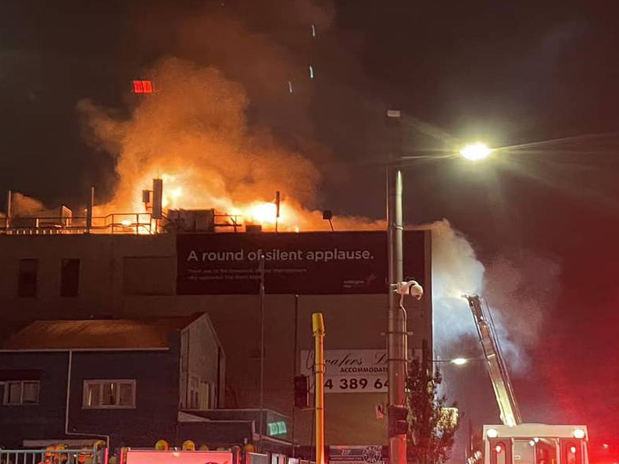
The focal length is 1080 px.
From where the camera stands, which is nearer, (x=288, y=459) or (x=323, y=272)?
(x=288, y=459)

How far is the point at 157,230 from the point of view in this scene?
59.7 metres

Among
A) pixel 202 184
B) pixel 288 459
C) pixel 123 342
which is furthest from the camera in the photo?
pixel 202 184

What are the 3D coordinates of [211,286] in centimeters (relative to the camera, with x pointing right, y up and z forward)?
(-492, -278, 5488)

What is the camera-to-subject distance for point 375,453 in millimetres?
51059

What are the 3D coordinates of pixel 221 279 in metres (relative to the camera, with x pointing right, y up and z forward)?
(-4.41, -2.42, 54.91)

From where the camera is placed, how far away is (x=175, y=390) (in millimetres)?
42283

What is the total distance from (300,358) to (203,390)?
7230 mm

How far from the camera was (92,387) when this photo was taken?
42362 mm

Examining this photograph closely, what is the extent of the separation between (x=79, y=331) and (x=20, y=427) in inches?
185

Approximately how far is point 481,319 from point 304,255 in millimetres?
14202

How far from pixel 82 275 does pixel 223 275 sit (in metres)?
6.98

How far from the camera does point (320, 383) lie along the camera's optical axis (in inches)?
681

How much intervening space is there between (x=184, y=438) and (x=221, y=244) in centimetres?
1540

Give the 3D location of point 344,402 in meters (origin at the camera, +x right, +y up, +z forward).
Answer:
(1.74, -8.53, 53.60)

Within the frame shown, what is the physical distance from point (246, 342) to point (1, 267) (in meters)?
12.7

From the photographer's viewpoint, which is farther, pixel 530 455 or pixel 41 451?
pixel 530 455

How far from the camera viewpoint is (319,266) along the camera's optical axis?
2170 inches

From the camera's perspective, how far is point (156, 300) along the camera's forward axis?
54.9 metres

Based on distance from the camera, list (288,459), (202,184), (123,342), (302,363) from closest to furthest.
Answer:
(288,459) → (123,342) → (302,363) → (202,184)

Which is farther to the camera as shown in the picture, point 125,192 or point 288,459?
point 125,192

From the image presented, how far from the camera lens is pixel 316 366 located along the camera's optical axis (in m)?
16.9

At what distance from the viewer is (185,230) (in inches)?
2270
